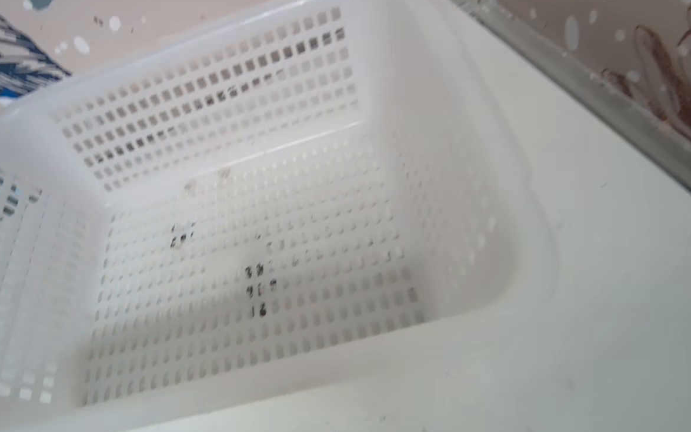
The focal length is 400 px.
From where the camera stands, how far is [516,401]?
22.9 cm

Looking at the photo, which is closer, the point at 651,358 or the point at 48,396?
the point at 651,358

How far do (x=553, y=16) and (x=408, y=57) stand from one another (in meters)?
0.235

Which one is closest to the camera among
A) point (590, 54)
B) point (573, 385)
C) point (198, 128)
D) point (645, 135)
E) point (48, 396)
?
point (573, 385)

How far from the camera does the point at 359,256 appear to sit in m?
0.298

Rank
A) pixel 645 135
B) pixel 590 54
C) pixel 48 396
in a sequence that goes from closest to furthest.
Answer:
1. pixel 48 396
2. pixel 645 135
3. pixel 590 54

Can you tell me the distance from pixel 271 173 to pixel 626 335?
0.274 m

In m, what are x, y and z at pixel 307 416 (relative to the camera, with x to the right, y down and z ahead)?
(-0.025, 0.119, 0.241)

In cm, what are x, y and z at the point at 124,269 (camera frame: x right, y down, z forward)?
(-19.7, 4.4, 33.2)

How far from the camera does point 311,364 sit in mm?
155

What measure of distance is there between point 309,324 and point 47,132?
0.267m

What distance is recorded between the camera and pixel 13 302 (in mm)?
262

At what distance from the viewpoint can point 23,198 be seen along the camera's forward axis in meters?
0.297

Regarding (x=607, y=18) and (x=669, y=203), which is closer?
(x=669, y=203)

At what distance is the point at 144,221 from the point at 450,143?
282 millimetres

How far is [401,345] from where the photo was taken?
0.154 meters

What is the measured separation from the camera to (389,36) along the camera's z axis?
301 mm

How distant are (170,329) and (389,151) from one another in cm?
22.1

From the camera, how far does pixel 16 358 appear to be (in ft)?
0.816

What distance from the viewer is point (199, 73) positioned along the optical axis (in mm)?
317

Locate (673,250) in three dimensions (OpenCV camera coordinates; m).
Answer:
(0.199, 0.021, 0.263)

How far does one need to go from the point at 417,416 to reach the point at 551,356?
85 millimetres

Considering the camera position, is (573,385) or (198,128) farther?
(198,128)
